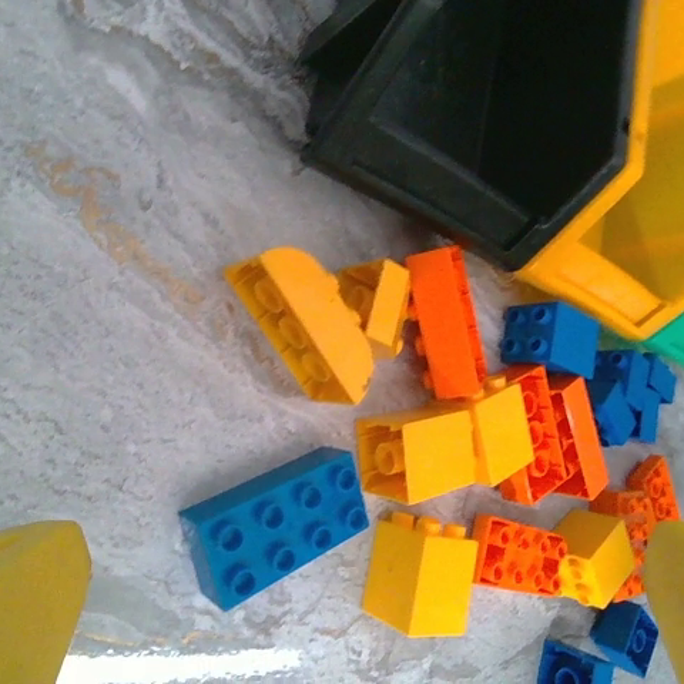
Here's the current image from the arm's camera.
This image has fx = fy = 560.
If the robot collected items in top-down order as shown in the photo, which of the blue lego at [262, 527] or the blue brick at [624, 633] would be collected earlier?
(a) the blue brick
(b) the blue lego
b

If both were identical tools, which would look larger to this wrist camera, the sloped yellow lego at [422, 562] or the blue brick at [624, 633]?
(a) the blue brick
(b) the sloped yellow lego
b

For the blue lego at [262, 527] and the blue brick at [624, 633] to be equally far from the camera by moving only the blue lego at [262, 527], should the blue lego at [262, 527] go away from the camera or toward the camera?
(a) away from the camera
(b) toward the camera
a

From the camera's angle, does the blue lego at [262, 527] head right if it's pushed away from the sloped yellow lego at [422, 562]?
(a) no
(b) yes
a

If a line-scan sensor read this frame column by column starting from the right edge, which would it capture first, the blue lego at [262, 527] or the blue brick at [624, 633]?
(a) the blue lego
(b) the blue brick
b

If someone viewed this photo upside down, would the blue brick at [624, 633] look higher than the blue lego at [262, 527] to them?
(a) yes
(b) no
a

